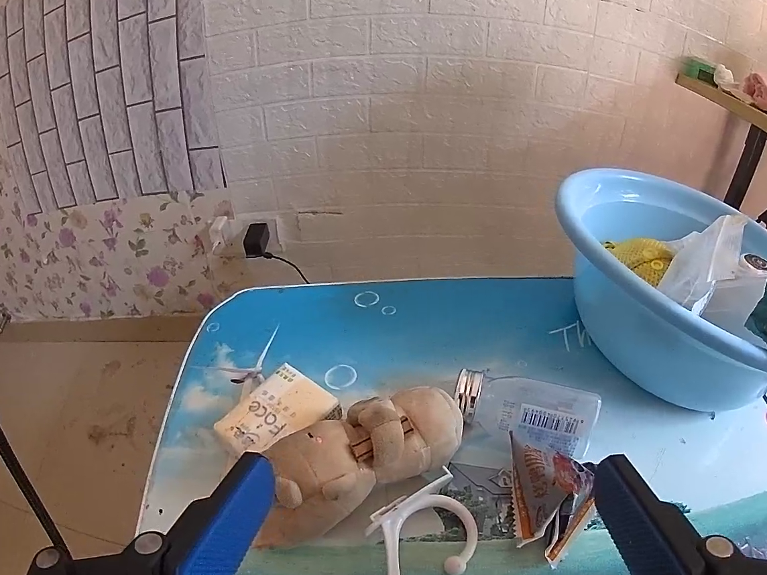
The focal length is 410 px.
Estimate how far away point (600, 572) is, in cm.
17.7
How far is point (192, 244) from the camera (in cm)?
80.7
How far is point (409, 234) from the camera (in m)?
0.840
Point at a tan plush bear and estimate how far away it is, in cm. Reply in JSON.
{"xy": [327, 466], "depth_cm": 16.8}
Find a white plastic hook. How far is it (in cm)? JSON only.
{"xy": [394, 515], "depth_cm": 18.3}
